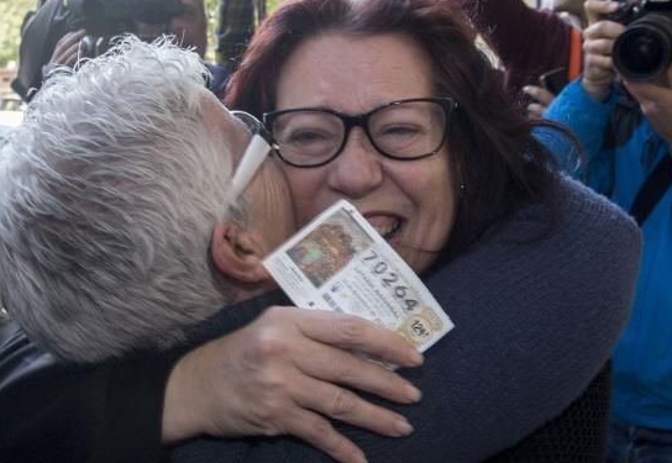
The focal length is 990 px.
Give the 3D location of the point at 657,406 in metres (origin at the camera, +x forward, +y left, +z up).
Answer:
(1.95, -0.64, -0.35)

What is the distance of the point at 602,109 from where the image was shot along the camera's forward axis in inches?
85.8

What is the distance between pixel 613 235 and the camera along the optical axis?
47.2 inches

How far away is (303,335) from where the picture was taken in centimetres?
100

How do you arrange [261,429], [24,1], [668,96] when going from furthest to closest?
[24,1], [668,96], [261,429]

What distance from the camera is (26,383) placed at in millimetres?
1159

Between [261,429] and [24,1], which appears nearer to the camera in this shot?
[261,429]

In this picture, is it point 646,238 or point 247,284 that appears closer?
point 247,284

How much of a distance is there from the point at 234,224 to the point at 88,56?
1340 millimetres

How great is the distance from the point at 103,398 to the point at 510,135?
24.7 inches

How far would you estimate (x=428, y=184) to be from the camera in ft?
4.25

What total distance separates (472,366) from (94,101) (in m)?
0.51

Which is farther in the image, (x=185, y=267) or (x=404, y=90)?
(x=404, y=90)

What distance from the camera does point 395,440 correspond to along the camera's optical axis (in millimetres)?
976

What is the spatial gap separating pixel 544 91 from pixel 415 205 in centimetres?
124

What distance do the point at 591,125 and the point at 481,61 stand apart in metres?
0.90

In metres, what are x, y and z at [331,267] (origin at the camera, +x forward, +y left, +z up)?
(1.06, 0.00, -0.04)

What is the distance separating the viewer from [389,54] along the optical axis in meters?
1.31

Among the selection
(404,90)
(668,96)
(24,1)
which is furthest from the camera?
(24,1)

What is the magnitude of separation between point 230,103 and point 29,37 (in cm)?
129

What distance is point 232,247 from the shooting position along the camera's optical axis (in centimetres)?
112

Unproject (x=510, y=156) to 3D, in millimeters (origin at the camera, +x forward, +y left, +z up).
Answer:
(1283, -228, 98)

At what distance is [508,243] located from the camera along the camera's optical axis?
1.15 meters
